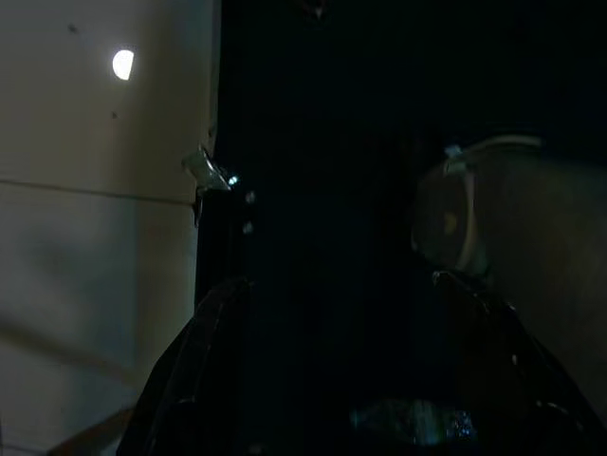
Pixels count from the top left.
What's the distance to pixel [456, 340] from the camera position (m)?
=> Depth: 0.094 meters.
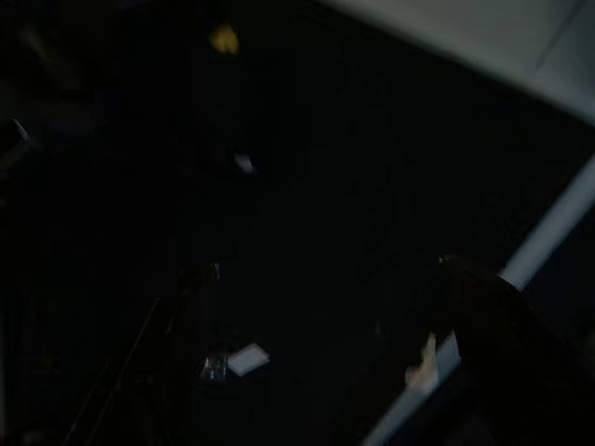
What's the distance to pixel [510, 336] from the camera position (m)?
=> Depth: 0.077 meters.
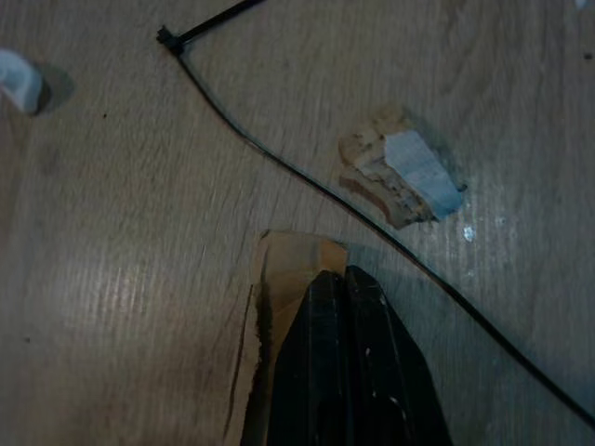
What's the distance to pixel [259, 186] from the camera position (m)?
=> Depth: 0.134 meters.
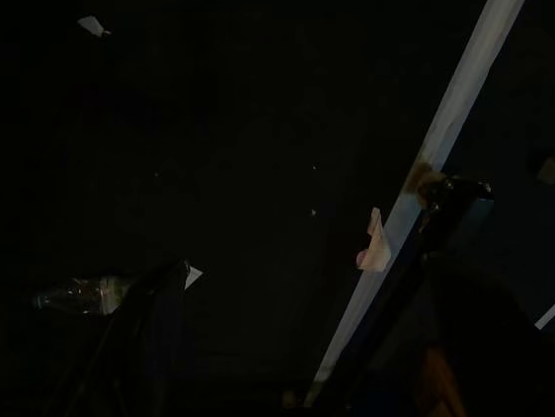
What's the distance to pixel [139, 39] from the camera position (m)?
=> Depth: 0.461 meters.
